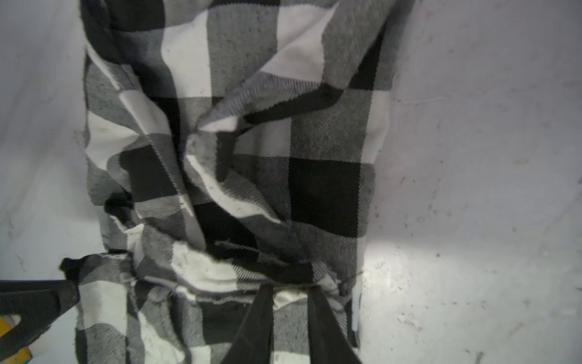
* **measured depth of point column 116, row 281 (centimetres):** 15.1
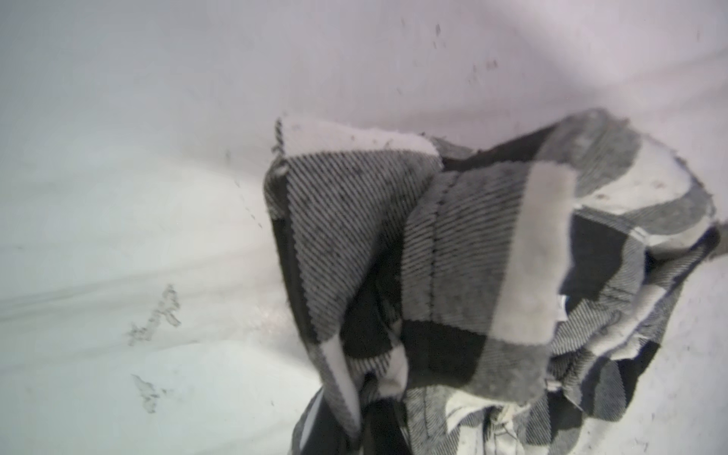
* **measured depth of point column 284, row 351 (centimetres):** 16.7
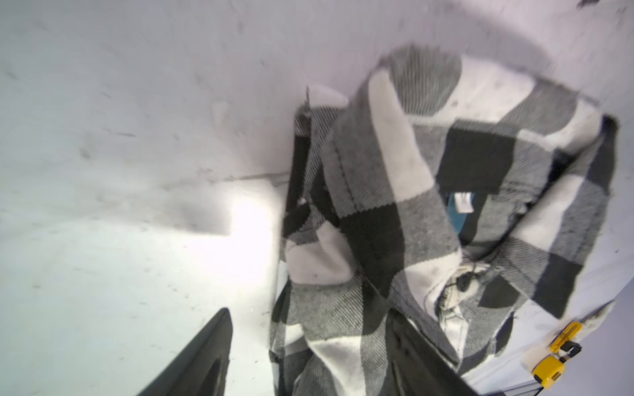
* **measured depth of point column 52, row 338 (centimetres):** 11.0
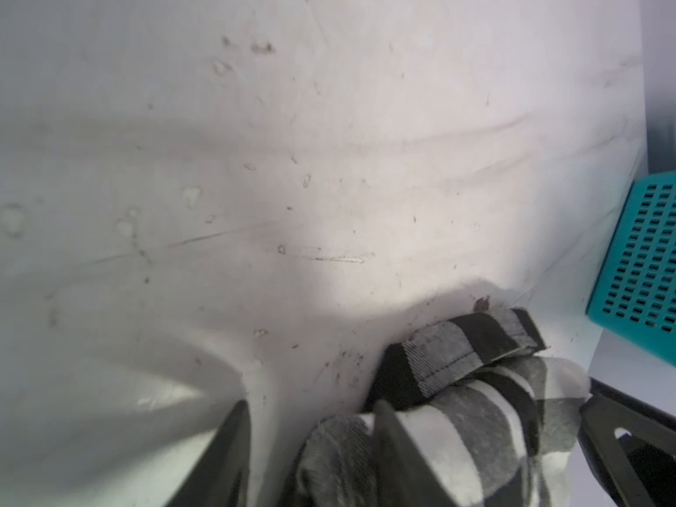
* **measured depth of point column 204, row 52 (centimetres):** 6.5
